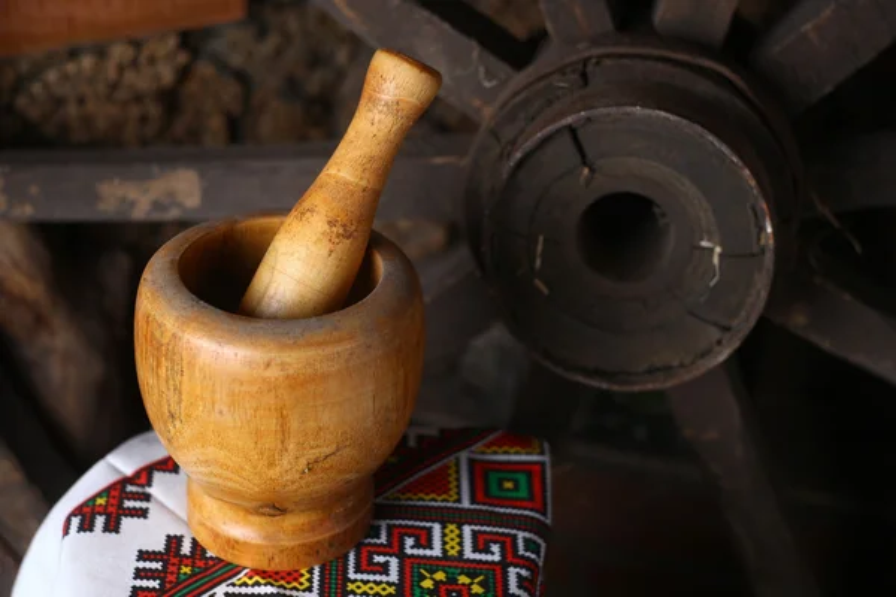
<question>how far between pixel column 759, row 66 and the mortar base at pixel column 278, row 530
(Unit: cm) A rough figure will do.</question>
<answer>36</answer>
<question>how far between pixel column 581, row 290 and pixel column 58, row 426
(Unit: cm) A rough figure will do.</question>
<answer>42</answer>
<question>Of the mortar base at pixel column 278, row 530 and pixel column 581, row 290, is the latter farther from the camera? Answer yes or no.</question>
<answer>yes</answer>
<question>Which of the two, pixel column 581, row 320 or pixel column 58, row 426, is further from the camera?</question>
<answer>pixel column 58, row 426</answer>
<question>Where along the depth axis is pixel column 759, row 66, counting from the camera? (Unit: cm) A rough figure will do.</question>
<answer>88</answer>
